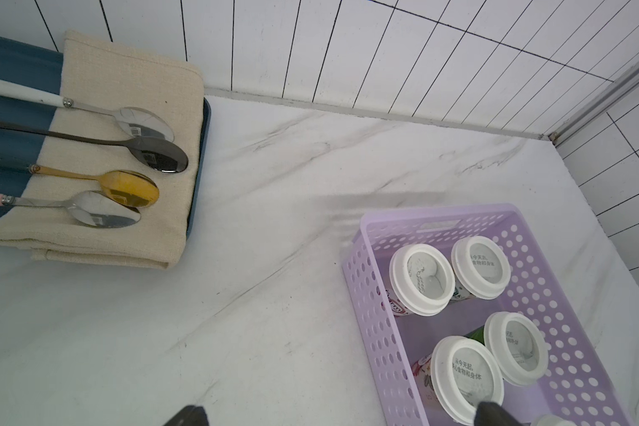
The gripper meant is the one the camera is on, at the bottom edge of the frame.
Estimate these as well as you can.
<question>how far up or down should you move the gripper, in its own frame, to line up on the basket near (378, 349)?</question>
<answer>down 123 millimeters</answer>
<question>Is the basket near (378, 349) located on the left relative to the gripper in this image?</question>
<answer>nope</answer>
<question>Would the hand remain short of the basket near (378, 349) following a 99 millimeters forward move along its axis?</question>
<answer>yep</answer>
